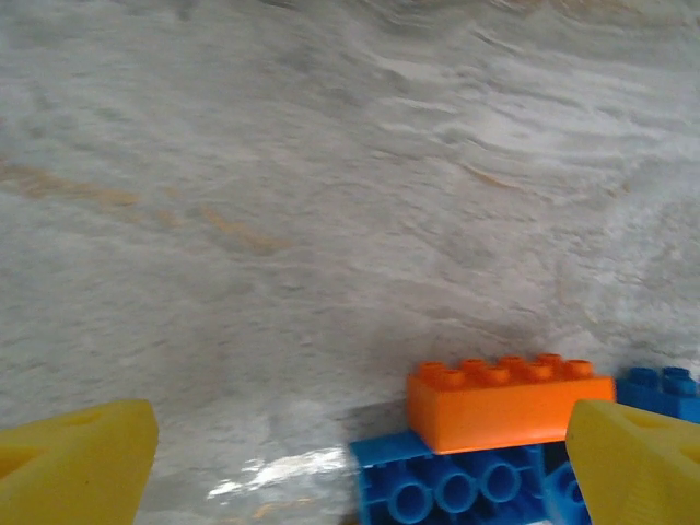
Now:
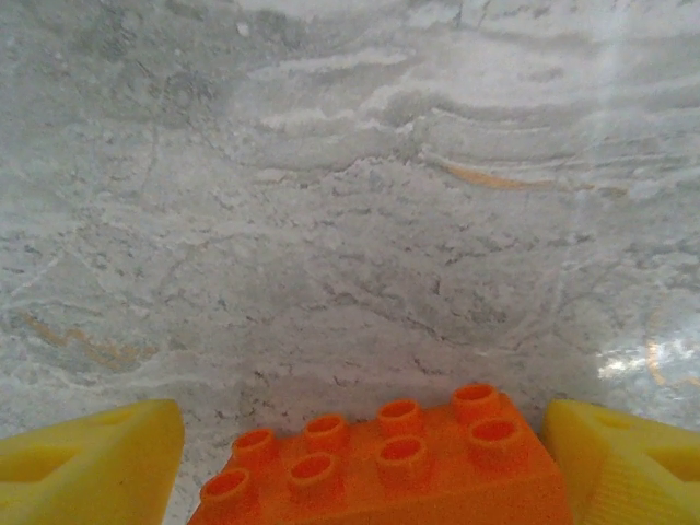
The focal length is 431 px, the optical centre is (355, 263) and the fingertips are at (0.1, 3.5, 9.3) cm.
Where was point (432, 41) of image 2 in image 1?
[471, 107]
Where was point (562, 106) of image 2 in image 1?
[527, 152]
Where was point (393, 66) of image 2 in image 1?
[451, 114]
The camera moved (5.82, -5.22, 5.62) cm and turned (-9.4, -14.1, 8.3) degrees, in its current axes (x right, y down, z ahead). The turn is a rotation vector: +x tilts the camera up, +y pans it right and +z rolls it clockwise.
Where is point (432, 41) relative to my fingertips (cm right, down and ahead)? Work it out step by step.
In image 1: (471, 107)
Lens distortion: small
Without the rotation = (471, 107) rotated by (9.4, 14.1, -8.3) degrees = (576, -28)
Parallax in x = 576 − 432 = 144 px
Pixels from centre = 576 − 355 = 221 px
Depth = (focal length × move right − pixels from centre × move ahead) ÷ parallax = (431 × 5.82 − 221 × 5.62) ÷ 144 = (2508.42 − 1242.02) ÷ 144 = 1266.4 ÷ 144 = 8.8 cm
Right of the camera = (x − centre x) × depth ÷ focal length = (432 − 355) × 8.8 ÷ 431 = 1.6 cm
Down from the camera = (y − centre y) × depth ÷ focal length = (41 − 263) × 8.8 ÷ 431 = -4.5 cm
From the fingertips = (right, down, depth) − fingertips = (1.6, -4.5, 8.8) − (0.1, 3.5, 9.3) = (1.5, -8.0, -0.5) cm
Would closing now pinch that exact spot? no
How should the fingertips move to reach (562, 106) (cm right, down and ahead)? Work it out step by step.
In image 1: (527, 152)
Lens distortion: small
Without the rotation = (527, 152) rotated by (9.4, 14.1, -8.3) degrees = (656, 11)
Parallax in y = 11 − 106 = -95 px
Pixels from centre = 11 − 263 = -252 px
Depth = (focal length × move down − pixels from centre × move ahead) ÷ parallax = (431 × (-5.22) − (-252) × 5.62) ÷ (-95) = (-2249.82 − (-1416.24)) ÷ (-95) = -833.58 ÷ (-95) = 8.8 cm
Right of the camera = (x − centre x) × depth ÷ focal length = (562 − 355) × 8.8 ÷ 431 = 4.2 cm
Down from the camera = (y − centre y) × depth ÷ focal length = (106 − 263) × 8.8 ÷ 431 = -3.2 cm
From the fingertips = (right, down, depth) − fingertips = (4.2, -3.2, 8.8) − (0.1, 3.5, 9.3) = (4.1, -6.7, -0.5) cm
Would closing now pinch that exact spot? no
